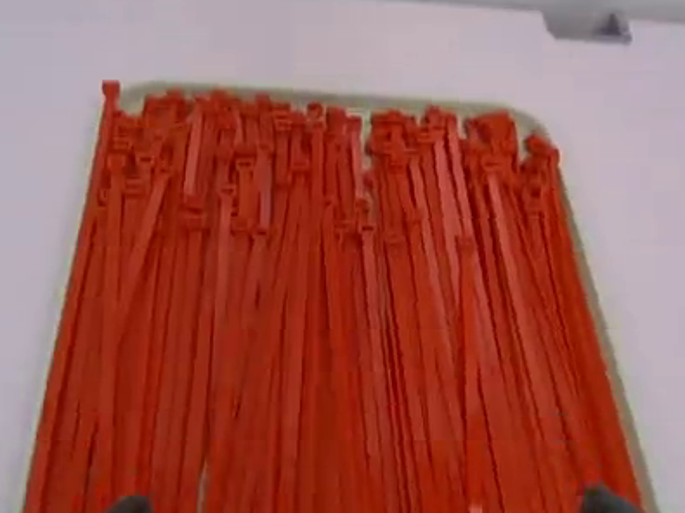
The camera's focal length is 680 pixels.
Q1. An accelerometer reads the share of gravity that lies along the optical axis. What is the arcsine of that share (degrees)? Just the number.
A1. 53

